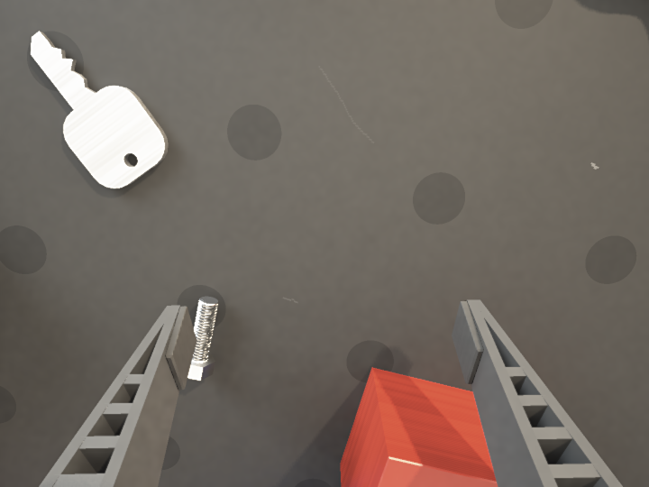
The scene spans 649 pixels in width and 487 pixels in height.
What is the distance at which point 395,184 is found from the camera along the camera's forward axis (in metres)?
0.133

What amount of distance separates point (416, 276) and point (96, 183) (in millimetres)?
100

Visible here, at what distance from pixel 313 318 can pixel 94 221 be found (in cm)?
7.3

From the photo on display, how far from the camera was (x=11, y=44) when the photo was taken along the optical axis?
124mm

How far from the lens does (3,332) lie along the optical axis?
0.481 ft

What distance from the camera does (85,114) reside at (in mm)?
126

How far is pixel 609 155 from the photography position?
131mm

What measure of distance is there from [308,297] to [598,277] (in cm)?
9.0

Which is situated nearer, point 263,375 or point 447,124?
point 447,124

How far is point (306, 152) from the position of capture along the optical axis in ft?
0.430

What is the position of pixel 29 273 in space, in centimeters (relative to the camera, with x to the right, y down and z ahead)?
(-9.2, 0.9, 14.1)

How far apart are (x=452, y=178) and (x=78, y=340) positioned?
12.8 centimetres

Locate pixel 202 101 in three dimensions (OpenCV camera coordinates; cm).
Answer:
(-3.4, -4.0, 12.8)

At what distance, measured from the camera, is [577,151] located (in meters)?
0.131

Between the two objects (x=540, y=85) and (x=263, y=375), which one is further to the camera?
(x=263, y=375)

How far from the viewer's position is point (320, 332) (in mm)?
146
